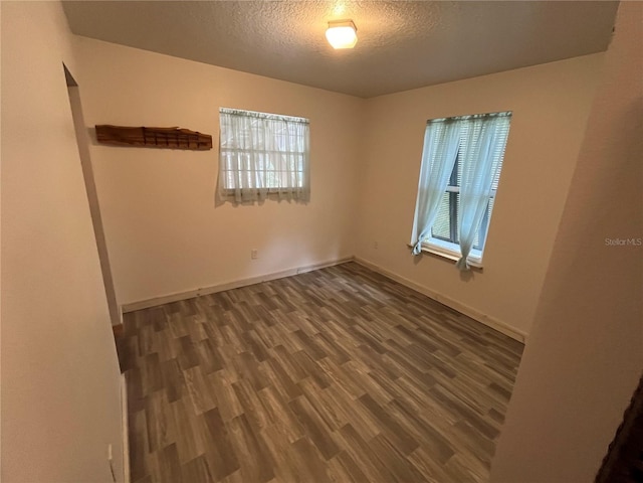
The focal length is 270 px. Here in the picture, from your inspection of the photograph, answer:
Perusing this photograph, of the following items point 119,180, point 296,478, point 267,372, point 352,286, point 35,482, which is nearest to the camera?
point 35,482

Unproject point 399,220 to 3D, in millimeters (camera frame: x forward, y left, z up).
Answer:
(3475, -1002, 265)

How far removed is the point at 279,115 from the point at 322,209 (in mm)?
1288

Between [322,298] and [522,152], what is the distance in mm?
2339

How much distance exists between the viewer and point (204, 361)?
80.7 inches

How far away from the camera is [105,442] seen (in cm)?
100

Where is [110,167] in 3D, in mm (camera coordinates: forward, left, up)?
(2330, 1825, 637)

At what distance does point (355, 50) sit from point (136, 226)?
8.03 feet

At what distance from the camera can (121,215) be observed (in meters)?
2.46

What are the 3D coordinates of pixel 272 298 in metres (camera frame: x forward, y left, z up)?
(3.04, 0.55, -0.64)

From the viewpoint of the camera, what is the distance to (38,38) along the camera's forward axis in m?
0.84

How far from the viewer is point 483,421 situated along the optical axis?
166cm

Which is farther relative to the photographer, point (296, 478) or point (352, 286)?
point (352, 286)

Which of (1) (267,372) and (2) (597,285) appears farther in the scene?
(1) (267,372)

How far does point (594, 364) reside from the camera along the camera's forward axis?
0.48m

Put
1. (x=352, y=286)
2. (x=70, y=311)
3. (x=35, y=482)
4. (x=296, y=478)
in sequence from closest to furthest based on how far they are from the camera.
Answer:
(x=35, y=482)
(x=70, y=311)
(x=296, y=478)
(x=352, y=286)

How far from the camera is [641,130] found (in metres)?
0.40

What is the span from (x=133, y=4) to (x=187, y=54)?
0.79m

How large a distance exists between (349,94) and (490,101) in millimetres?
1674

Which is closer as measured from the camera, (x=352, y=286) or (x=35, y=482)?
(x=35, y=482)

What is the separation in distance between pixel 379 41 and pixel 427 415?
2509 millimetres

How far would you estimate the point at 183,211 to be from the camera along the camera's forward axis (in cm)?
274

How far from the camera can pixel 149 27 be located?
1.85 meters
